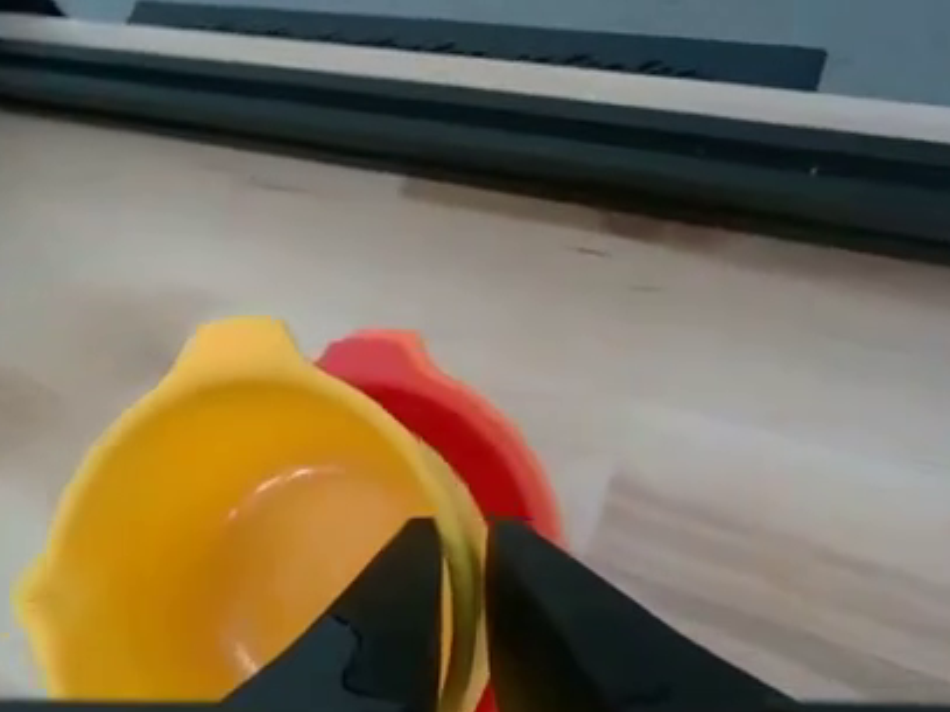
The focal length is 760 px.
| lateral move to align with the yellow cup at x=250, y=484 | left by 3 centimeters |
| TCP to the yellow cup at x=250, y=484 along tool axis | 2 centimeters |
